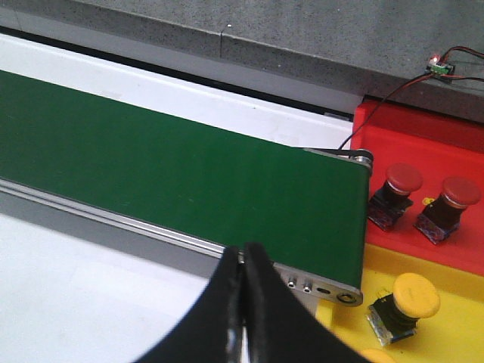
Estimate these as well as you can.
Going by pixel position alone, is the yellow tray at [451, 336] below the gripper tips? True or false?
True.
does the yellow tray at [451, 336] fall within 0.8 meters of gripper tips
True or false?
true
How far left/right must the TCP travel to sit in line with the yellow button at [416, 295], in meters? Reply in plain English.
To line the gripper up with the yellow button at [416, 295], it needs to move 0.138 meters to the right.
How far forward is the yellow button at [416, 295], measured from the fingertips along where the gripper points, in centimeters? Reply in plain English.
The fingertips would come level with the yellow button at [416, 295] after a forward move of 15.2 centimeters.
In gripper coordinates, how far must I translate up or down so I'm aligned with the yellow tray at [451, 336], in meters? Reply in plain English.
The TCP, moving up or down in gripper coordinates to center on the yellow tray at [451, 336], needs to go 0.200 meters down.
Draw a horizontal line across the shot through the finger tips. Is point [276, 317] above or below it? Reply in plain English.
Point [276, 317] appears below the finger tips in the shot.
